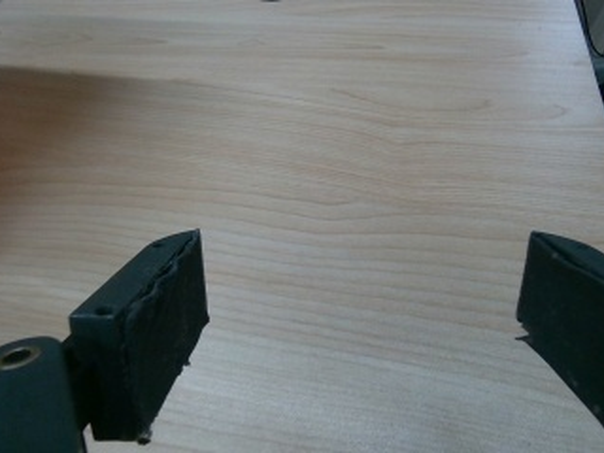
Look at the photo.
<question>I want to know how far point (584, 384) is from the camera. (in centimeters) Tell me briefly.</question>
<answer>Point (584, 384) has a depth from the camera of 7.4 cm.</answer>
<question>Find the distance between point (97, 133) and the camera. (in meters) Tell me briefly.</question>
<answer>Point (97, 133) sits 0.270 m from the camera.</answer>
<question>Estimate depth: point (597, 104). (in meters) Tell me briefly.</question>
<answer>The distance from the camera to point (597, 104) is 0.233 m.</answer>
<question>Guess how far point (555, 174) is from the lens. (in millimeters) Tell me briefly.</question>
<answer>From the viewpoint of this photo, point (555, 174) is 201 mm away.</answer>
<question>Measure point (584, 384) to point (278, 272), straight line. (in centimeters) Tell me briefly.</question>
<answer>Measured point to point, point (584, 384) and point (278, 272) are 12.6 cm apart.</answer>
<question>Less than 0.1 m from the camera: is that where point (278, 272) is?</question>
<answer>no</answer>
